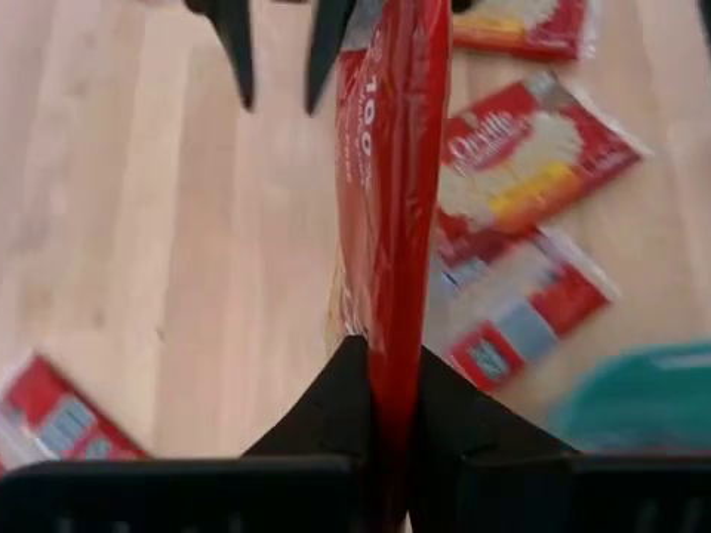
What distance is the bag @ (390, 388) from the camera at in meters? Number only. 0.076
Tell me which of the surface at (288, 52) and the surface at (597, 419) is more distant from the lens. surface at (288, 52)
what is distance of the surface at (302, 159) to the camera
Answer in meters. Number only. 0.385
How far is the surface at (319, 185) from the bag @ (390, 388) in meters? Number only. 0.315
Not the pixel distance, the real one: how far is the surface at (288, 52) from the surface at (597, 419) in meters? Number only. 0.369
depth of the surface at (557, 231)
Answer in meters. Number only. 0.353
